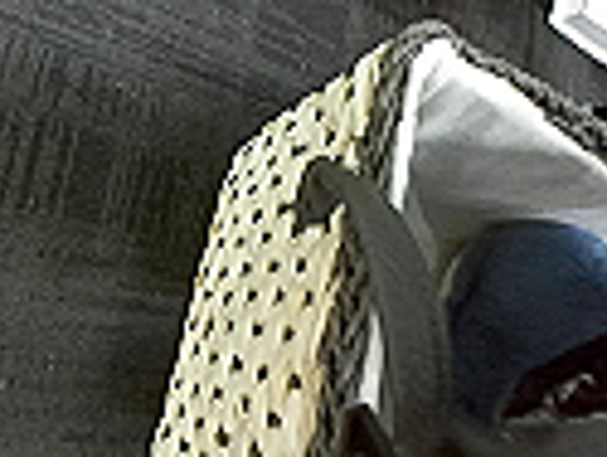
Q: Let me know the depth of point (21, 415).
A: about 36.2 cm
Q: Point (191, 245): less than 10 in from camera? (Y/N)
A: N
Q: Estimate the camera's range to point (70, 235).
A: about 39.1 cm
